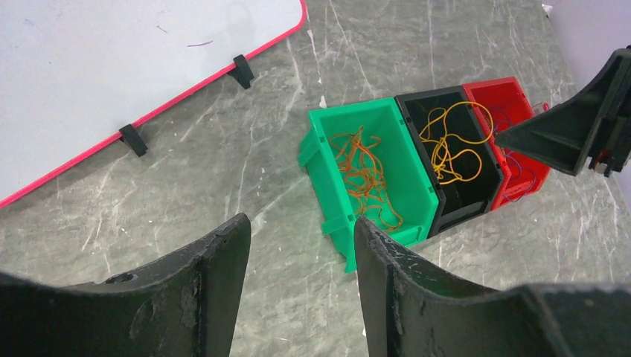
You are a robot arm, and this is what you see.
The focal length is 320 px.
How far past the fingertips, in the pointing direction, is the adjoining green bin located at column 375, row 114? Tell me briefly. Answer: 234 mm ahead.
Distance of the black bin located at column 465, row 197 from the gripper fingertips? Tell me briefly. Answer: I'd put it at 393 mm.
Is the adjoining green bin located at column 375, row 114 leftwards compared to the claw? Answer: No.
